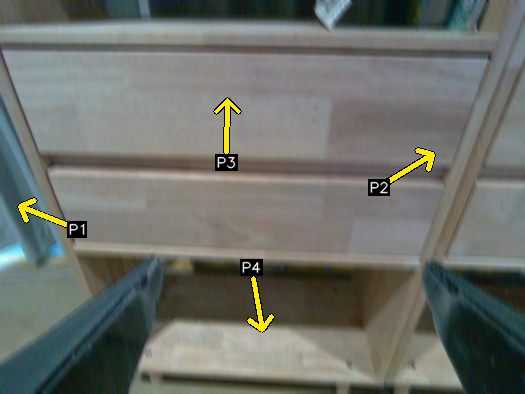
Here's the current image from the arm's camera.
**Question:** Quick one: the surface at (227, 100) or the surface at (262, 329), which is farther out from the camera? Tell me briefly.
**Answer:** That's the surface at (262, 329).

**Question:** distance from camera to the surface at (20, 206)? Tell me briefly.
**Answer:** The surface at (20, 206) sits about 1032 mm away.

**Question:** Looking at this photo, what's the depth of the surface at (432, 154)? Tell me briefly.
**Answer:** I'd say 408 mm.

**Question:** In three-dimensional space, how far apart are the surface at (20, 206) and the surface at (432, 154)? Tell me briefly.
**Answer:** It comes to 1165 mm.

